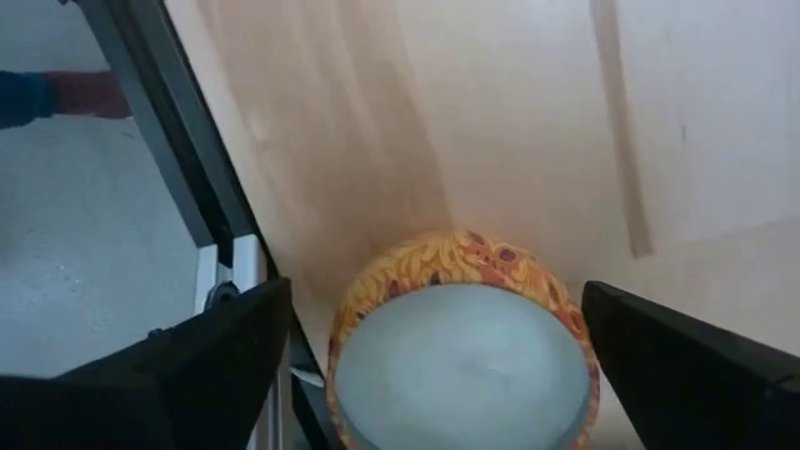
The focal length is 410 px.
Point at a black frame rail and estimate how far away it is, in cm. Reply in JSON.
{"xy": [205, 238], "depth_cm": 11.5}
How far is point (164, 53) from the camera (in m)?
0.100
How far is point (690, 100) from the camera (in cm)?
9.5
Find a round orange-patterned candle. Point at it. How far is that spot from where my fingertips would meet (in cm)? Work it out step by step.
Where the fingertips would meet: at (440, 295), depth ≈ 10.9 cm
Round orange-patterned candle: at (461, 344), depth ≈ 9.3 cm
Forward = object depth - fingertip depth = 9.3 - 10.9 = -1.6 cm
Right of the fingertips ≈ 0.3 cm
Down from the fingertips ≈ 0.9 cm
Total distance = sqrt(forward^2 + right^2 + down^2) = sqrt((-1.6)^2 + 0.3^2 + 0.9^2) = 1.9 cm
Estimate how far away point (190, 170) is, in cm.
11.0
